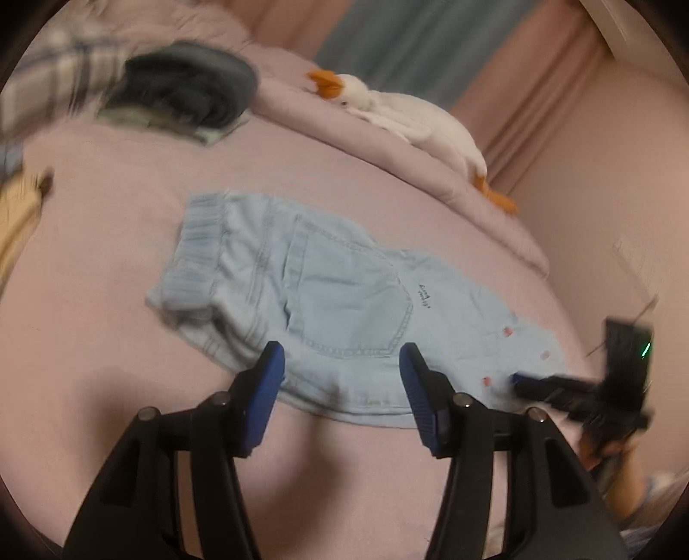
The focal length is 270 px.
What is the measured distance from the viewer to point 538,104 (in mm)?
1047

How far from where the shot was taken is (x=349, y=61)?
974mm

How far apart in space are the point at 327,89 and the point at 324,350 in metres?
0.760

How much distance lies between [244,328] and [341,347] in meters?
0.075

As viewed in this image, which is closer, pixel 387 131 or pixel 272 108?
pixel 272 108

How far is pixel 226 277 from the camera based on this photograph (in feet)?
0.536

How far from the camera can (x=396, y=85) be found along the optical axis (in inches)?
42.15

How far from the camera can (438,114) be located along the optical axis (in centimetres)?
72.4

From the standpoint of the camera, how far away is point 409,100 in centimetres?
73.2

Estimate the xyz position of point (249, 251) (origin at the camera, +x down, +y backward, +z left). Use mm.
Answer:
(-22, -184, 70)

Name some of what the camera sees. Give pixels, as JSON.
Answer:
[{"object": "pink bed sheet", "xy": [108, 301]}]

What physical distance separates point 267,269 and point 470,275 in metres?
0.391

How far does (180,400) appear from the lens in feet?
0.384

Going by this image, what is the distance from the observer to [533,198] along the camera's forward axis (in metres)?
1.355

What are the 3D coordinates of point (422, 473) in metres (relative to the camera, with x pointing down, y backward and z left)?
(0.145, -0.156, -0.058)

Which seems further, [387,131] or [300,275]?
[387,131]

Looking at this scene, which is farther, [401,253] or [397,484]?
[401,253]

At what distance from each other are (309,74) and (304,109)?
22.2 centimetres
